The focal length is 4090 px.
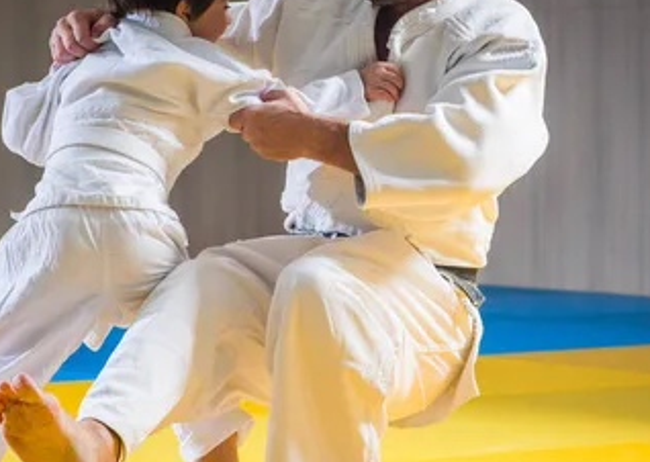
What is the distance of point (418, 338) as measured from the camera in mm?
7383

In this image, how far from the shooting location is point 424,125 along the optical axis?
7.00 meters

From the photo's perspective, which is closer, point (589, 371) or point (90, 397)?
point (90, 397)

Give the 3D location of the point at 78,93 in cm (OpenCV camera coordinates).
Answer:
(-46, -26, 759)

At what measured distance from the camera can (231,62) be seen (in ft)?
24.6

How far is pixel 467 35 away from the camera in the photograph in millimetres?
7559

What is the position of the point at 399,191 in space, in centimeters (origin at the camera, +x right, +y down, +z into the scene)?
(13, -7, 701)

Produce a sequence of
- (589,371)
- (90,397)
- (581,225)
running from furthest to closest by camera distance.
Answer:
(581,225) → (589,371) → (90,397)

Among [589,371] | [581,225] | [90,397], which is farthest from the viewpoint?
[581,225]

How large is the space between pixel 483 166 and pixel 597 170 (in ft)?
46.8

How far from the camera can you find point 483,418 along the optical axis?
11748mm

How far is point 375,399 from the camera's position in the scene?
703cm

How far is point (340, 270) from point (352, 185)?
743mm

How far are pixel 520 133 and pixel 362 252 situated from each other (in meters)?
0.36

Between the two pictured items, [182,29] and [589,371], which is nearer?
[182,29]

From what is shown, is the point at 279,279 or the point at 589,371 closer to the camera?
the point at 279,279

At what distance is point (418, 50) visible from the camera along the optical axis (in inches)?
305

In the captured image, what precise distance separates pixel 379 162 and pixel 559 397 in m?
5.75

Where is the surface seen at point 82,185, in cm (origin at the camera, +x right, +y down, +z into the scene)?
(-43, -8, 732)

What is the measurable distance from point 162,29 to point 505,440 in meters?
3.41

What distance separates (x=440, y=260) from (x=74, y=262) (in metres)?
0.74

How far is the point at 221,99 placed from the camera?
24.3 feet

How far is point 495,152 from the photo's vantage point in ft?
23.2
